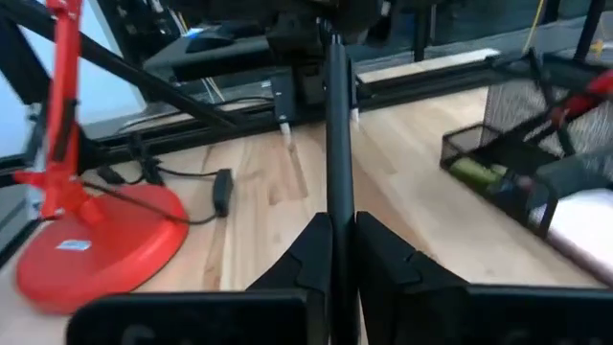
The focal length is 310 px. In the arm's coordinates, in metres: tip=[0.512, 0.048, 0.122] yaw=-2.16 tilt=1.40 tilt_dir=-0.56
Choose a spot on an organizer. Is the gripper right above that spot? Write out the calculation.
Organizer: at (518, 171)
Where the gripper would land: (343, 225)
Offset right in the image ≈ 0.173 m
Offset up in the image ≈ 0.175 m
Image right, in the arm's axes = (cos(yaw), sin(yaw)) = (cos(-2.16), sin(-2.16)) = (-0.556, -0.831)
Image up, in the arm's axes = (-sin(yaw), cos(yaw)) = (0.831, -0.556)
Move = offset right * image right + offset up * image up = 0.173 * (-0.556, -0.831) + 0.175 * (0.831, -0.556) = (0.049, -0.241) m
New position = tip + move = (0.512, 0.048) + (0.049, -0.241) = (0.561, -0.193) m
Length of the move = sqrt(0.049^2 + (-0.241)^2) = 0.246 m
Lined up (within 0.02 m)? 0.246 >= 0.02, so no
